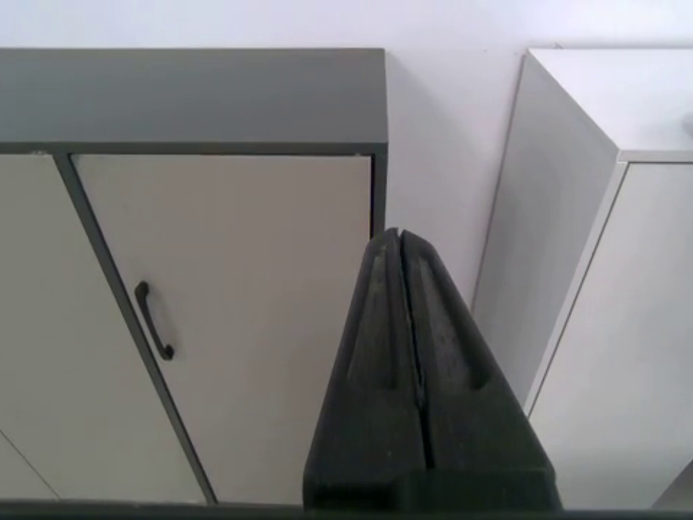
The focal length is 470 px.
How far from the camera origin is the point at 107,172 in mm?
372

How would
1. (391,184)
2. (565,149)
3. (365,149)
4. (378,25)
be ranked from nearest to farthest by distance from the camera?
(365,149)
(565,149)
(378,25)
(391,184)

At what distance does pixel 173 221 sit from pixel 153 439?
356mm

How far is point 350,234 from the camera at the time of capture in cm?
38.8

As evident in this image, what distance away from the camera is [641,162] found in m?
0.34

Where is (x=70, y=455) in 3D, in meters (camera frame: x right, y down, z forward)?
(-0.379, 0.268, 0.662)

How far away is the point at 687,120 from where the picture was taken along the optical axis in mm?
373

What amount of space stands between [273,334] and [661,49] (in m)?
0.53

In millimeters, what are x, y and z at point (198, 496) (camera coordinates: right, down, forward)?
(-220, 349, 710)

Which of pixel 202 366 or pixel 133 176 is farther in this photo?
pixel 202 366

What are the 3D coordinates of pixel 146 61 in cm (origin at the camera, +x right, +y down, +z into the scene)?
(-21.4, -21.2, 52.1)

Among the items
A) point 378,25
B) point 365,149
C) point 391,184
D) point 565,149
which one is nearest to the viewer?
point 365,149

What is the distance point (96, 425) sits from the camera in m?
0.60

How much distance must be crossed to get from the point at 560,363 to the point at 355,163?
0.997 feet

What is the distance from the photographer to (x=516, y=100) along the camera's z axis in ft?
1.90

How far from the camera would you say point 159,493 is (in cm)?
71.4

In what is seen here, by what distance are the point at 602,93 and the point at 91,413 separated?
654mm

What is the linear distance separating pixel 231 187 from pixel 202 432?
0.36 m

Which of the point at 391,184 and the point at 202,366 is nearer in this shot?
the point at 202,366

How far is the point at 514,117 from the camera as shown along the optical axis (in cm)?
57.9

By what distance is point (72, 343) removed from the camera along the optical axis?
50.4cm

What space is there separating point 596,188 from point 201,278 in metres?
0.34
